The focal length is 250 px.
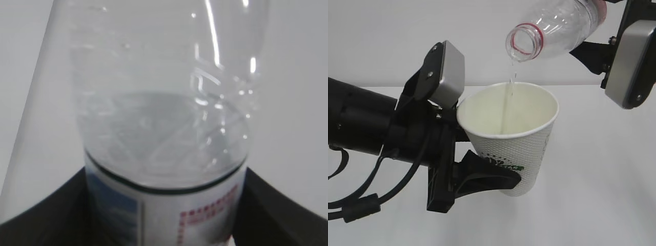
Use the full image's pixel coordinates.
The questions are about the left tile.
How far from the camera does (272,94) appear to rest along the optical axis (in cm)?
31.8

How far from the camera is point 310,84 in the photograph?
29.5cm

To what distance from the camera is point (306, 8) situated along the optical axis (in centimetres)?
31.4

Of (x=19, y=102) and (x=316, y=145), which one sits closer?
(x=316, y=145)

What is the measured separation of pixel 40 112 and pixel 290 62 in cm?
35.7

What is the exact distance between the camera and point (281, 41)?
0.320 meters

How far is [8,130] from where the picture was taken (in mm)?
392

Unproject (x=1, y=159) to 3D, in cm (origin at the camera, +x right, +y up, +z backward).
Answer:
(-25.2, -7.0, -39.2)

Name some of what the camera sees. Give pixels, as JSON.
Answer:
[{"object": "bottle", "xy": [164, 77]}]

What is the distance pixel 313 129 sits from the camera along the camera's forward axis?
0.287m

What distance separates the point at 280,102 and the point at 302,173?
86mm

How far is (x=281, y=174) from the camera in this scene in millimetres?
298

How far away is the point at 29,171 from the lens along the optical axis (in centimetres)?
37.1

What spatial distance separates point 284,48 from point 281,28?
27mm

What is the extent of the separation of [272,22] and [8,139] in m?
0.419

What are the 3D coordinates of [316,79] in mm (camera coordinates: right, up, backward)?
(175, 41, -294)
